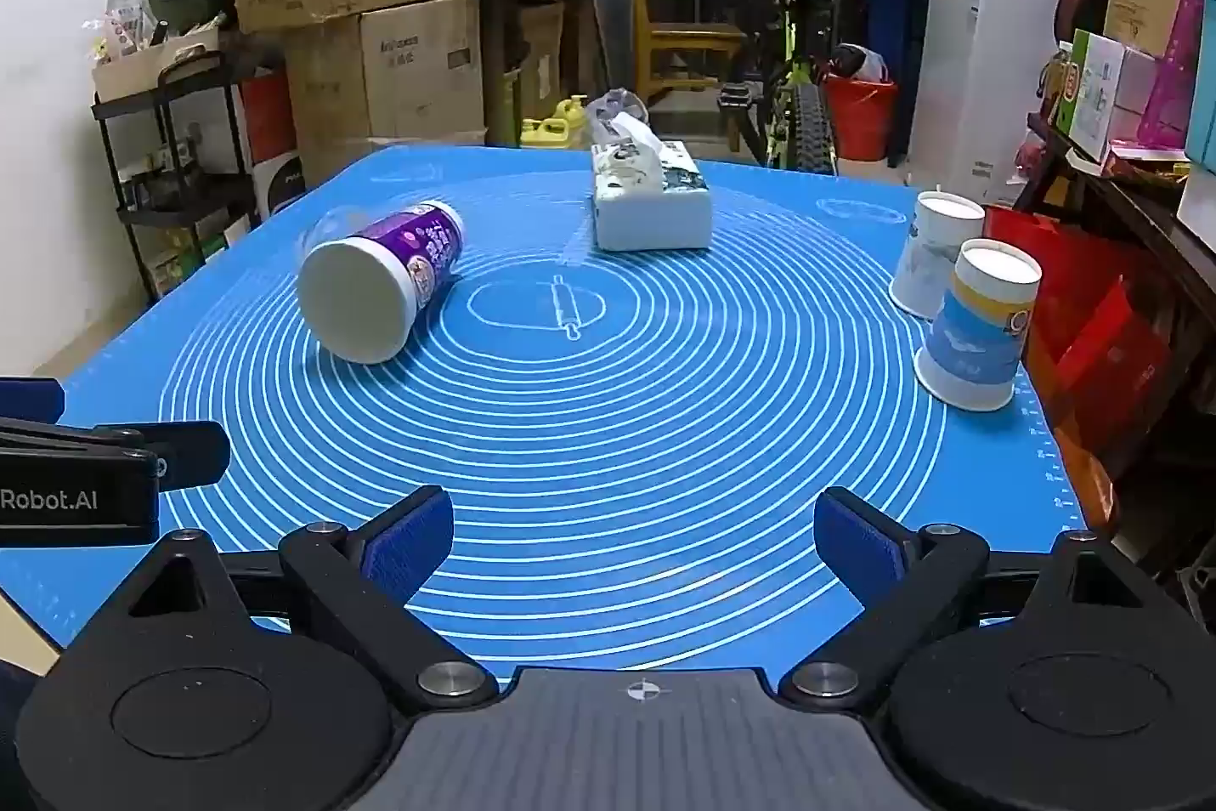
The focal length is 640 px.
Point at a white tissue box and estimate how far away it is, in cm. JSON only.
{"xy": [637, 212], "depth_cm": 48.1}
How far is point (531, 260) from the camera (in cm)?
48.6
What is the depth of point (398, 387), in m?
0.354
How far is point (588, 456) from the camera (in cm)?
31.3
